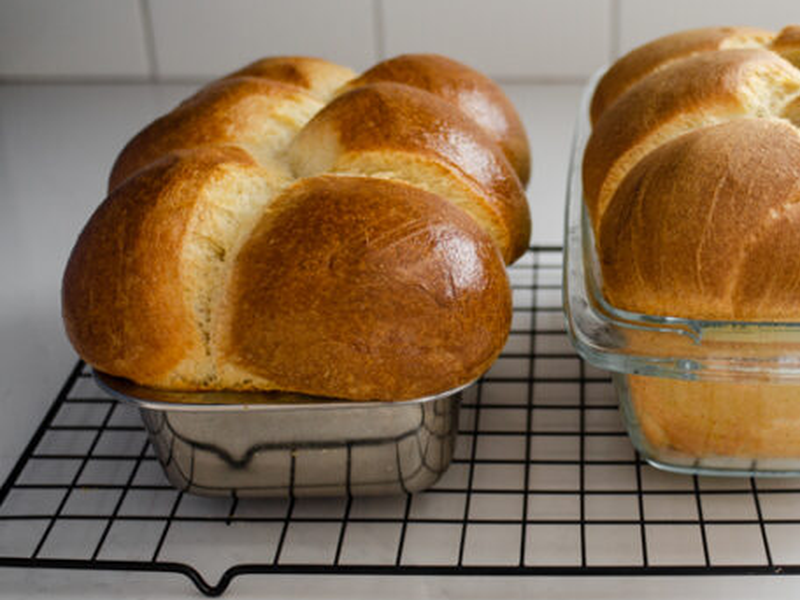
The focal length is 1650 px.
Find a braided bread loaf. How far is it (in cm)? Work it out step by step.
Position in the image: (309, 234)
Edge pixels: (64, 297), (523, 181)
Apparent span = √((523 − 64)² + (297 − 181)²) = 473 px
Physical span ≈ 15.4 cm
Distance = focal length × physical span ÷ apparent span = 1650 × 15.4 ÷ 473 = 53.7 cm
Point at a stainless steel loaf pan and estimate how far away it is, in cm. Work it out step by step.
Position in the image: (292, 442)
Edge pixels: (99, 383), (450, 450)
Apparent span = √((450 − 99)² + (450 − 383)²) = 357 px
Physical span ≈ 11.5 cm
Distance = focal length × physical span ÷ apparent span = 1650 × 11.5 ÷ 357 = 53.2 cm
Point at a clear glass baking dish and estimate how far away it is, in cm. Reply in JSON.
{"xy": [771, 371], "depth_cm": 50.4}
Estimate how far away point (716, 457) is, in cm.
55.3
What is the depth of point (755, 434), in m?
0.542
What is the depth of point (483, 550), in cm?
53.8
